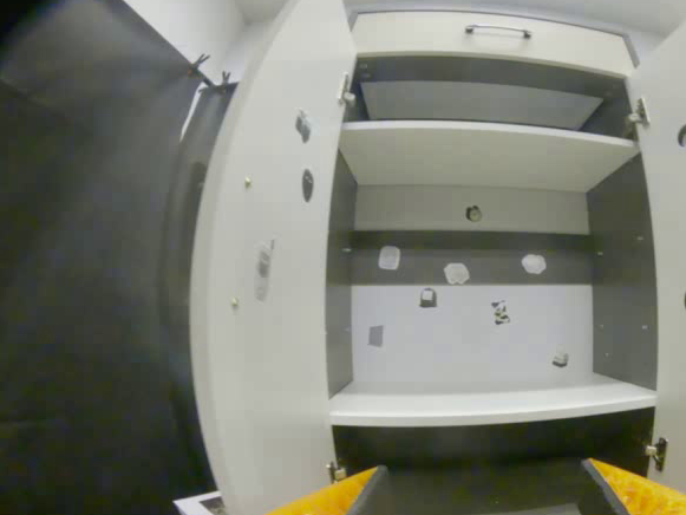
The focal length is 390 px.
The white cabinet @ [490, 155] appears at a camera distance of 56.7 cm.
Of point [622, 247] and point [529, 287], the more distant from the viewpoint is point [529, 287].
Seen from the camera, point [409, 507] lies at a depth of 45.0 cm.
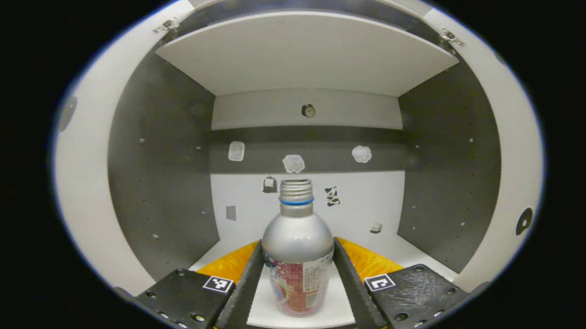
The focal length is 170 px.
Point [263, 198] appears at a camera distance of 34.1 cm.
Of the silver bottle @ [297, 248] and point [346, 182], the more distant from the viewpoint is point [346, 182].
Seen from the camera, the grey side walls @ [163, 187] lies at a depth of 18.7 cm.
